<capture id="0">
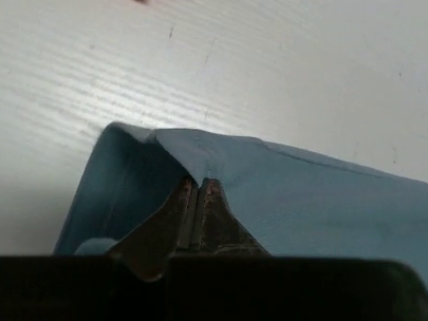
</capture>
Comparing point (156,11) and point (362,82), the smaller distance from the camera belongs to point (156,11).
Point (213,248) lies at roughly 85 millimetres from the camera.
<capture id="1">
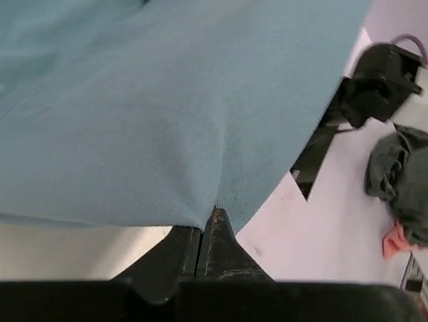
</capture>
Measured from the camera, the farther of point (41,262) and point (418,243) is point (418,243).
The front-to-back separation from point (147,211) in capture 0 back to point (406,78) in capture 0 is 65 millimetres.
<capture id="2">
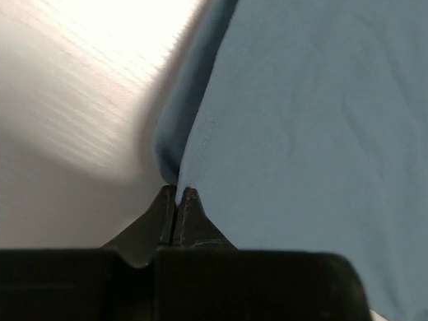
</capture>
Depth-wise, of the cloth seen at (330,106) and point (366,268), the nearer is the cloth seen at (330,106).
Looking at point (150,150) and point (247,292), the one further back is point (150,150).
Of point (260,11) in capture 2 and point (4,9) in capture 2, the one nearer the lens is point (4,9) in capture 2.
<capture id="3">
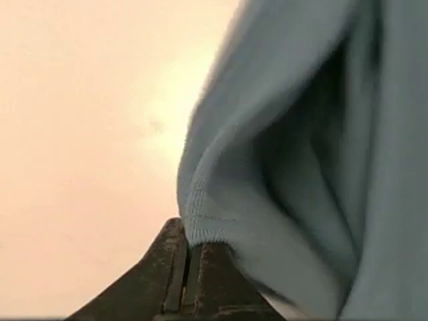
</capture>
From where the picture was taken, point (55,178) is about 369 millimetres away.
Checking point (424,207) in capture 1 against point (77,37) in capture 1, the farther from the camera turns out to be point (424,207) in capture 1.
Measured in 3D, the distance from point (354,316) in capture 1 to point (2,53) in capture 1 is 309 millimetres.
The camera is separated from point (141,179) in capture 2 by 164 millimetres.
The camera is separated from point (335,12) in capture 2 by 184 millimetres.
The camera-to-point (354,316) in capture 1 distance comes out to 32 millimetres.
